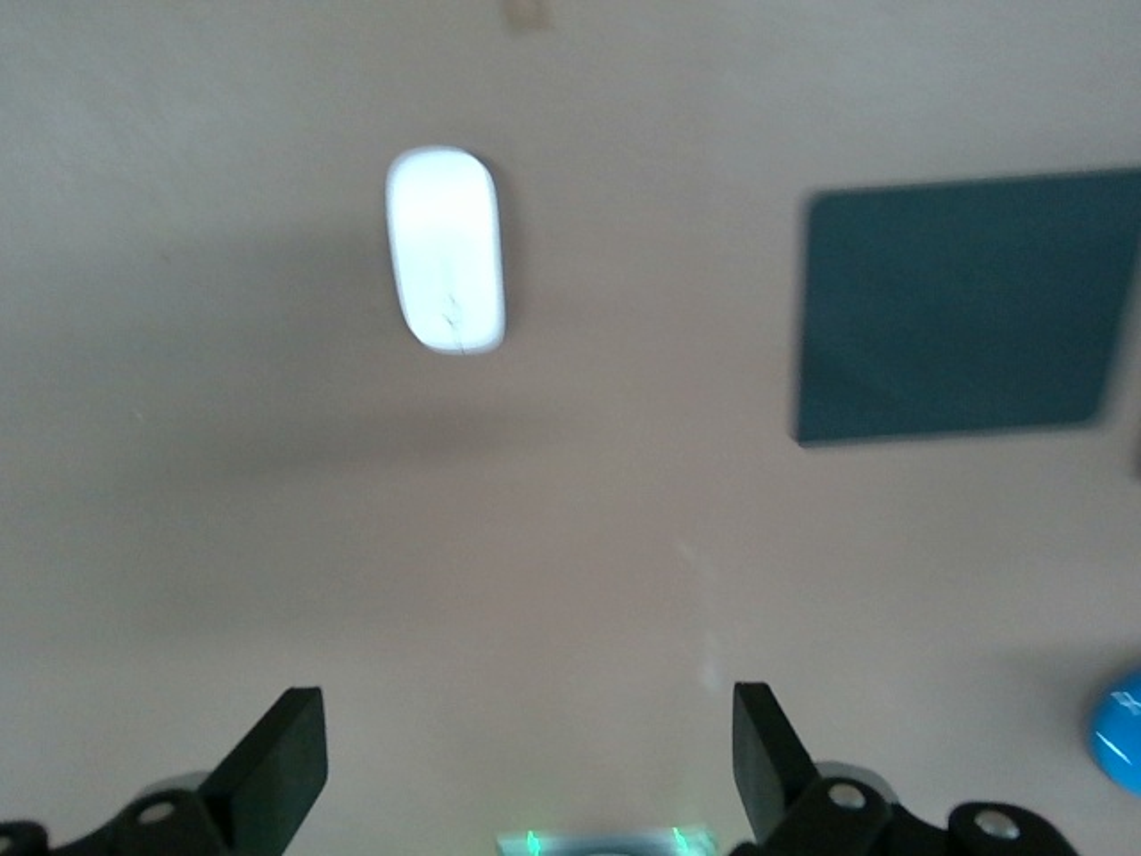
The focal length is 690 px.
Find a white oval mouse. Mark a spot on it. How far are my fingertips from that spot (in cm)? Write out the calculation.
Where the fingertips would meet: at (532, 697), depth ≈ 16.4 cm
White oval mouse: at (446, 252), depth ≈ 40.1 cm
Ahead = object depth − fingertip depth = 40.1 − 16.4 = 23.7 cm
Right of the fingertips ≈ -6.5 cm
Down from the fingertips ≈ -16.9 cm
Straight-line distance = √(ahead² + right² + down²) = √(23.7² + (-6.5)² + (-16.9)²) = 29.8 cm
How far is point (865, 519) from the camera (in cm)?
48.2
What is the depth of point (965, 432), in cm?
45.4
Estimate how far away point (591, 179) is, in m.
0.39
